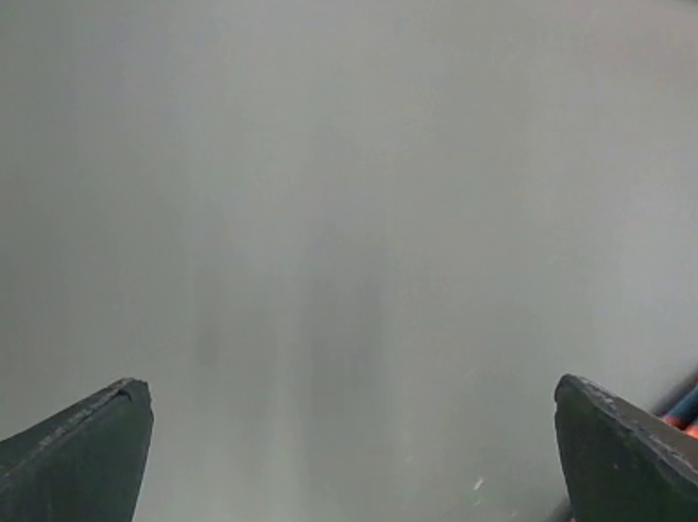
Depth estimate for the spot at pixel column 434, row 238, please.
1. 28 centimetres
2. 45 centimetres
Answer: 1
How far away does the spot at pixel column 593, row 133 sit from the point where this was shot?
1. 32 centimetres
2. 20 centimetres
Answer: 1
Tell me the distance between the spot at pixel column 272, row 474 and the spot at pixel column 543, row 211.
1. 32 centimetres
2. 127 centimetres
3. 63 centimetres
4. 16 centimetres
Answer: 4
Give me the depth of the spot at pixel column 412, row 442.
1. 8 centimetres
2. 14 centimetres
3. 27 centimetres
4. 51 centimetres
Answer: 3
